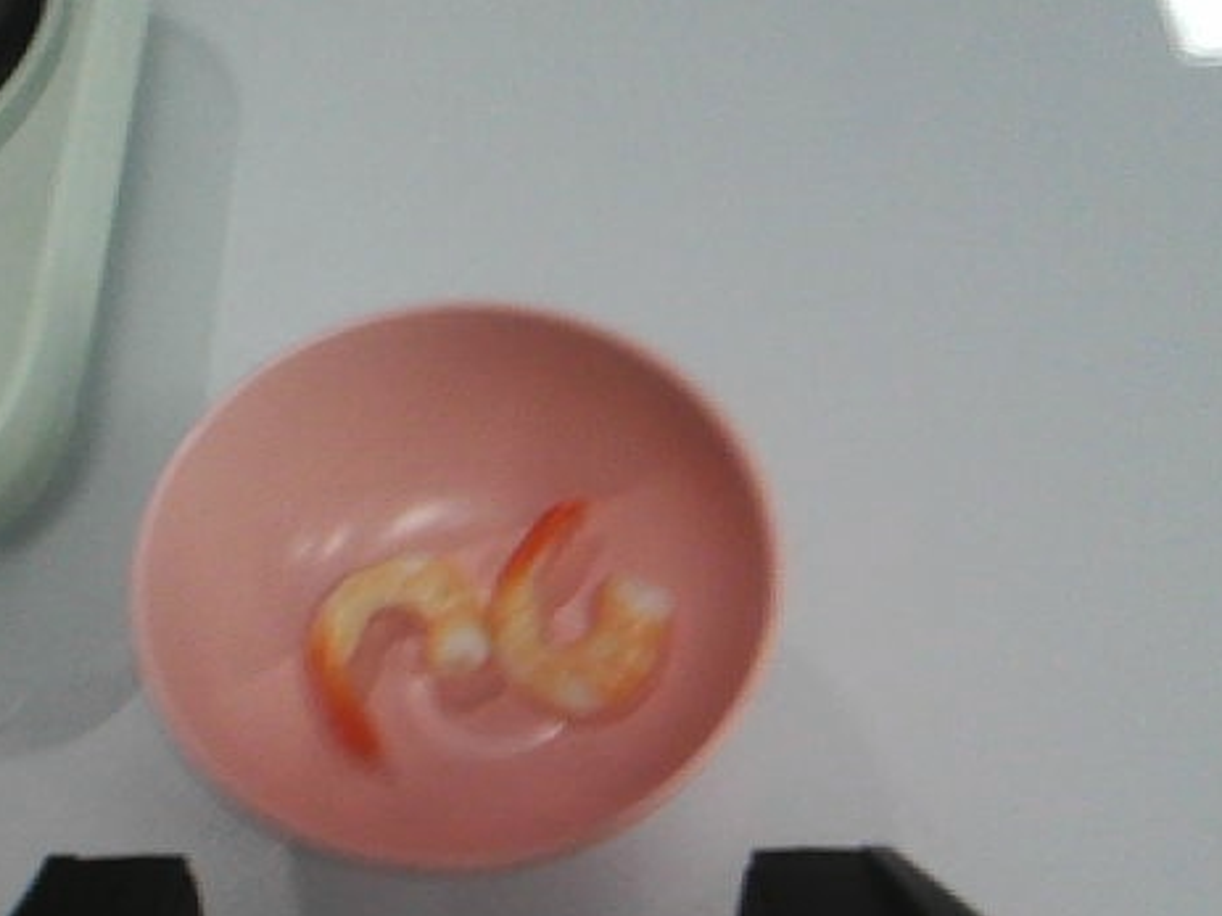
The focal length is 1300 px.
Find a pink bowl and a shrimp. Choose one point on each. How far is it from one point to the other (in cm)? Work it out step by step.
Pink bowl: at (428, 428), depth ≈ 31.4 cm
Shrimp: at (581, 679), depth ≈ 29.9 cm
Offset in the image plane ≈ 6.9 cm
Depth offset = 31.4 - 29.9 = 1.5 cm
Straight-line distance = √(offset in the image plane² + depth offset²) = √(6.9² + 1.5²) = 7.1 cm
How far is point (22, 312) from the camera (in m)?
0.31
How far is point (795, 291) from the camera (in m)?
0.35
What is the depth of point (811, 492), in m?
0.33
